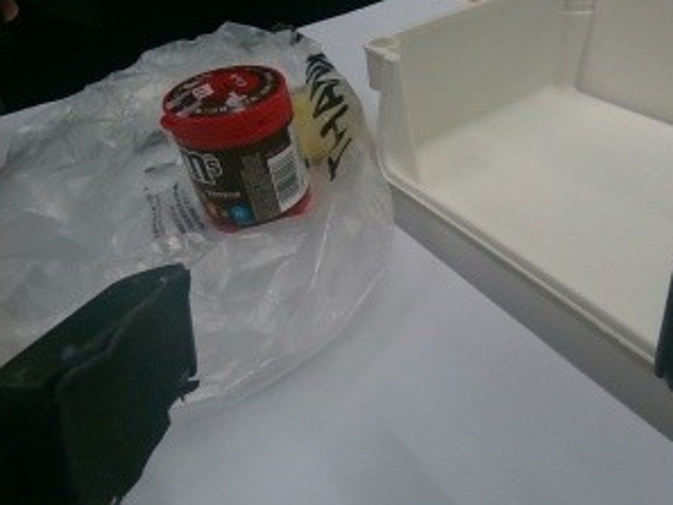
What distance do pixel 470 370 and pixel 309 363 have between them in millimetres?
69

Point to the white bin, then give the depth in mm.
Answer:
(603, 195), 267 mm

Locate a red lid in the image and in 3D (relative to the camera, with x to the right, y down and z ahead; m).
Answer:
(229, 107), at (-0.050, -0.070, 0.242)

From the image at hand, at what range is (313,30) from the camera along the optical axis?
0.529 metres

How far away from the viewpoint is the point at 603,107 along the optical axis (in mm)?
336

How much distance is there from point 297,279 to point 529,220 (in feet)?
0.453

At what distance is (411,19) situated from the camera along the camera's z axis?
523 millimetres

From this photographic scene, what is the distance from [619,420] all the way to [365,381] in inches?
3.93

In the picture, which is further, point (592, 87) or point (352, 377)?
point (592, 87)

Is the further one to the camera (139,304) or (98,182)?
(98,182)

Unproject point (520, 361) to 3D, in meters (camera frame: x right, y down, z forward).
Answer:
(0.078, 0.046, 0.202)

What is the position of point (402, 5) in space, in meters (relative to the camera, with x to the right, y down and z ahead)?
(0.076, -0.283, 0.557)

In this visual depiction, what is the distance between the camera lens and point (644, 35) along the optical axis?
0.304 m

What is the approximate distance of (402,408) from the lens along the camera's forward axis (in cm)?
19.5

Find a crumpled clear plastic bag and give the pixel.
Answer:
(62,243)

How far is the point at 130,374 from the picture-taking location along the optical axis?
7.2cm

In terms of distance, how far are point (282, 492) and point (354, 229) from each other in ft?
0.343

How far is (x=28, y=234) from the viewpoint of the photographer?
0.229m

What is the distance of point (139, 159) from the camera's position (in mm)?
364

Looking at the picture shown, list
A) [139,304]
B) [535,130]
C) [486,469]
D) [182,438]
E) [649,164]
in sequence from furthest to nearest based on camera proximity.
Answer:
[535,130]
[649,164]
[182,438]
[486,469]
[139,304]
